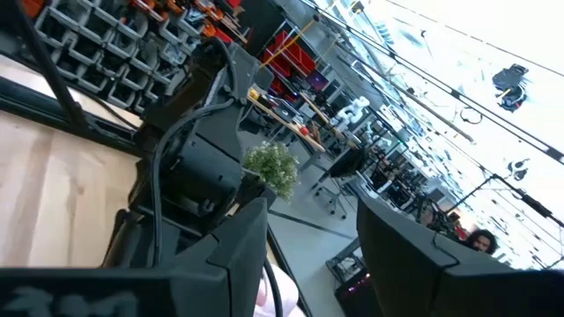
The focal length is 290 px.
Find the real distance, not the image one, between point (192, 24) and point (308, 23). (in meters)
3.55 m.
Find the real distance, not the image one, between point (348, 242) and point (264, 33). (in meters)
3.54 m.
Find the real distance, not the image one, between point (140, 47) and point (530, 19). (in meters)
4.02 m.
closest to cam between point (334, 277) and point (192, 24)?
Point (192, 24).
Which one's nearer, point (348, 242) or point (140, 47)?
Point (140, 47).
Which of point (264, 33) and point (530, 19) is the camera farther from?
Point (264, 33).
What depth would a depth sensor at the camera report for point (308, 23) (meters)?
5.02 m.
